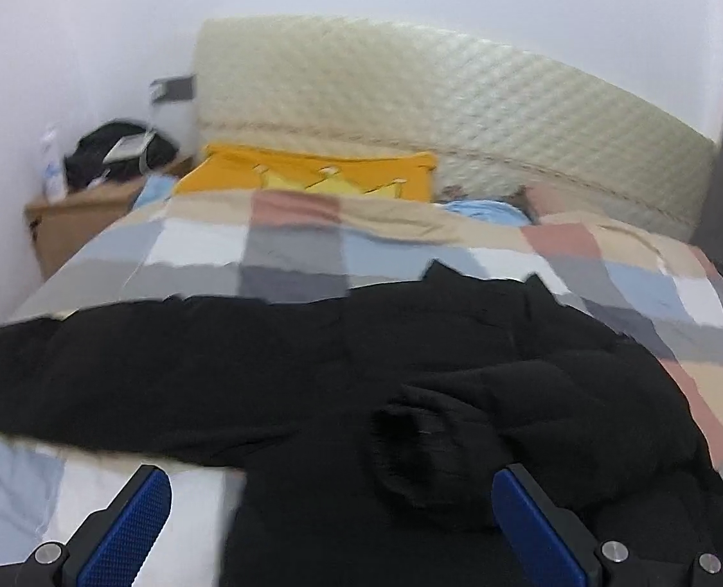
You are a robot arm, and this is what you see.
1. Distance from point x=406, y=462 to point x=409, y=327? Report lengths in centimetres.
21.6 centimetres
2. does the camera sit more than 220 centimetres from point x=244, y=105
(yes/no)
no
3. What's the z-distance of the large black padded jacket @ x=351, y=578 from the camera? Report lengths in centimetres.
22.2 centimetres
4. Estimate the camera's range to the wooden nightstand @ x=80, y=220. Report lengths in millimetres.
876 millimetres
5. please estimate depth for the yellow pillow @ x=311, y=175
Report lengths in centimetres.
90.2 centimetres
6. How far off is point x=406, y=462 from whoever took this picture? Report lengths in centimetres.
27.6 centimetres
